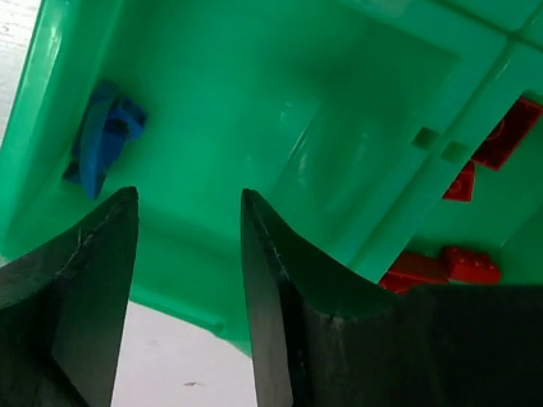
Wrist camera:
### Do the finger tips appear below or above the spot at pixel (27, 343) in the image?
Above.

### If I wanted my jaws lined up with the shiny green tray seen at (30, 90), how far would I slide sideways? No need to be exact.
Left 5 centimeters.

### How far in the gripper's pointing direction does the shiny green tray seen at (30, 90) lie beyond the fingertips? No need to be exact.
~2 centimeters.

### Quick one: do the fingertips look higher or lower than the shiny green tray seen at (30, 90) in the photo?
Lower.

